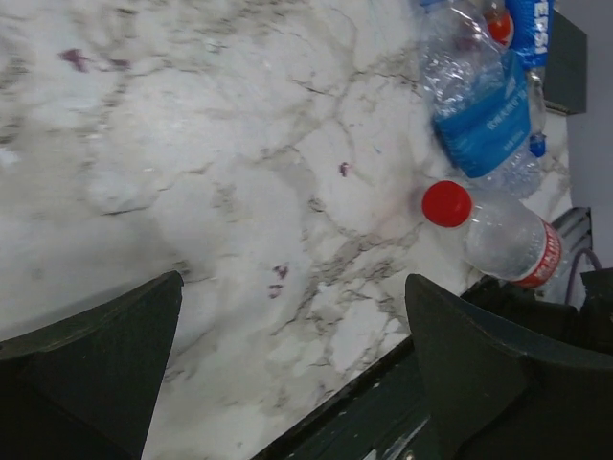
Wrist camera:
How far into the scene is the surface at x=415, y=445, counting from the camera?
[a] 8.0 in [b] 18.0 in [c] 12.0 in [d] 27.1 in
c
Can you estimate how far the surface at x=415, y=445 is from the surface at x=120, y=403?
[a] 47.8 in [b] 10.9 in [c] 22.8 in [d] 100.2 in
b
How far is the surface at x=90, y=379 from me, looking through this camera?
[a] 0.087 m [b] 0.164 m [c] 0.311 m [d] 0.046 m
a
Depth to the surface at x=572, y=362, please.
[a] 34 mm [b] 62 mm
b
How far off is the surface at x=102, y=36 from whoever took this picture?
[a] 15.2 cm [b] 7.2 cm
a
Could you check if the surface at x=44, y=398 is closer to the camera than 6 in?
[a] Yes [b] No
a
